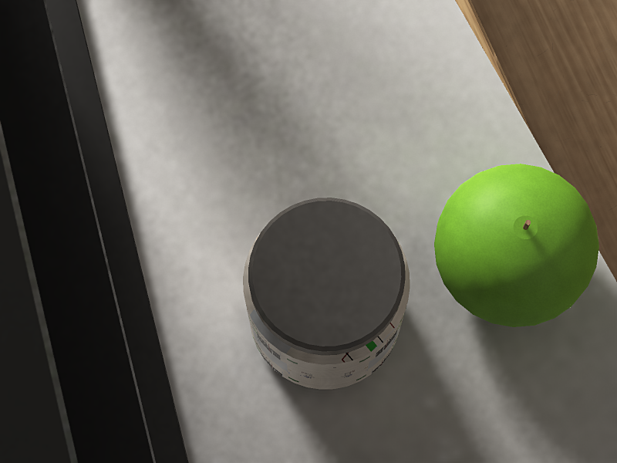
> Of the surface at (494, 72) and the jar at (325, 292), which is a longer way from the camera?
The surface at (494, 72)
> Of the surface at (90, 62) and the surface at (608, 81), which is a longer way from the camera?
The surface at (608, 81)
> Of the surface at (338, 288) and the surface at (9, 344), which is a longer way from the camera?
The surface at (338, 288)
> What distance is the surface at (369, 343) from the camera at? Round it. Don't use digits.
Thirty inches
